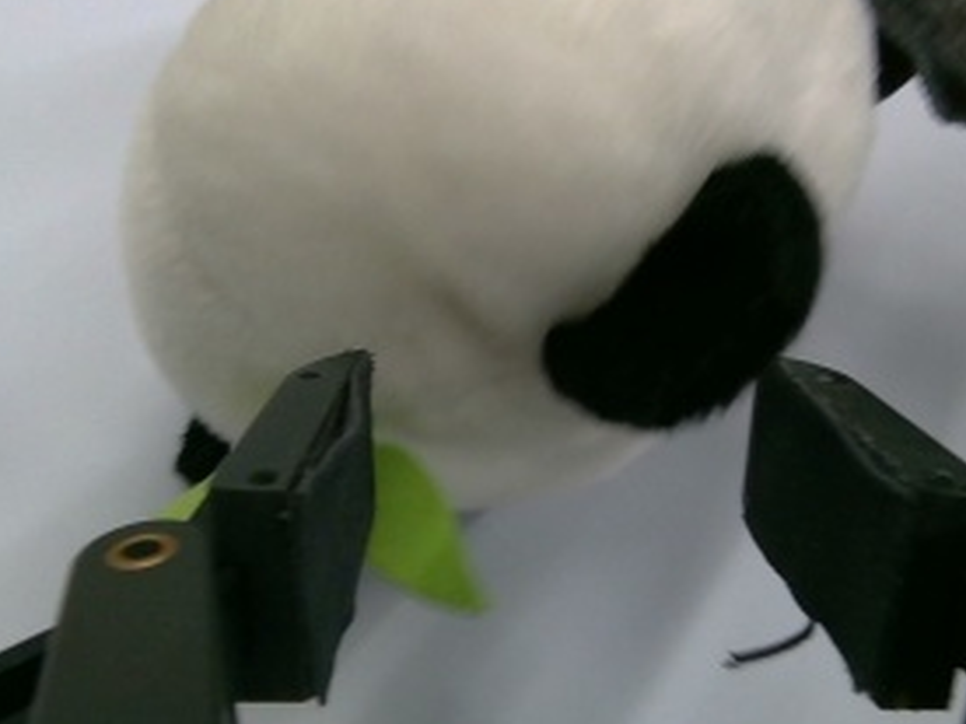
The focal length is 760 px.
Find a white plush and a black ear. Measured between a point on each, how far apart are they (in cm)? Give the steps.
White plush: pixel (442, 120), depth ≈ 10.4 cm
Black ear: pixel (659, 358), depth ≈ 11.2 cm
Gap in the image plane ≈ 4.5 cm
Depth gap = 11.2 - 10.4 = 0.8 cm
Total distance = √(gap in the image plane² + depth gap²) = √(4.5² + 0.8²) = 4.6 cm
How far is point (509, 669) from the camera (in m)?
0.16
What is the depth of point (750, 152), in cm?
10.9
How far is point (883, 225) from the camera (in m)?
0.30
